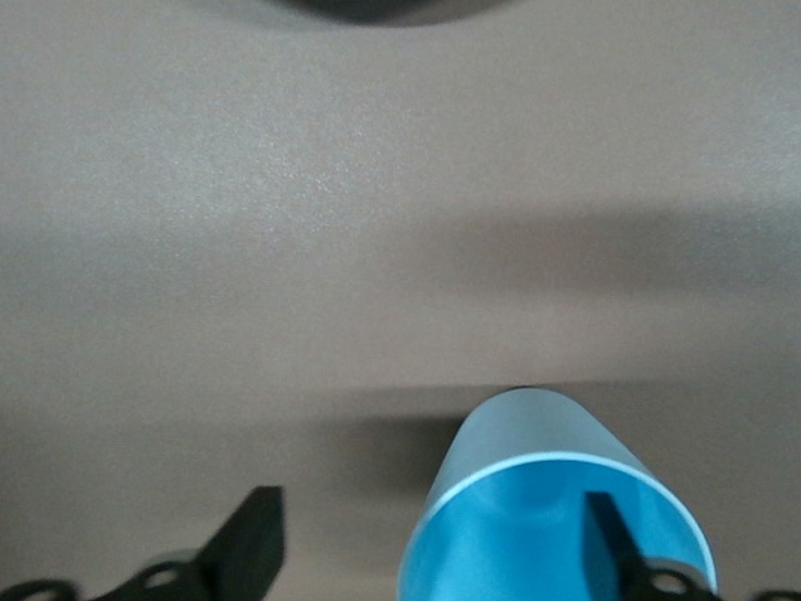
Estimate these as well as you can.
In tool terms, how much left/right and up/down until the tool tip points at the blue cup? 18 mm to the right, 31 mm down
